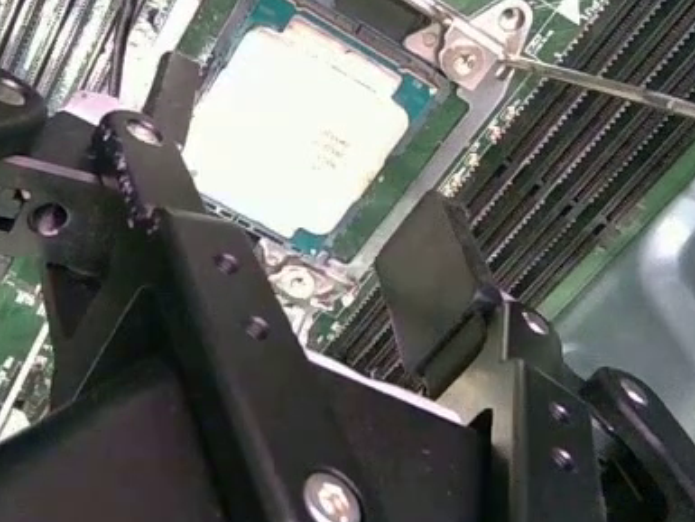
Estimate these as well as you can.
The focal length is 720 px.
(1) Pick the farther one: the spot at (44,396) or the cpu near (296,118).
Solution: spot at (44,396)
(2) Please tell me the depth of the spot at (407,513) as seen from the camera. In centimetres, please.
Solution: 8.0
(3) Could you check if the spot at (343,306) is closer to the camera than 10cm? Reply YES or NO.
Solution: NO
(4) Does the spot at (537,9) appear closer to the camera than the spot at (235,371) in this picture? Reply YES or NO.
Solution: NO
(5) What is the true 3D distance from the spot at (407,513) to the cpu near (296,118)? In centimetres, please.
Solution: 10.3
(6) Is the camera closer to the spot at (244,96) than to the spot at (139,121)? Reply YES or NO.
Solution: NO
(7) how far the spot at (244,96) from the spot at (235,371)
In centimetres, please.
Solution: 10.0
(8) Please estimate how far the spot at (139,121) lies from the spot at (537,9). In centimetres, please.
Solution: 9.5
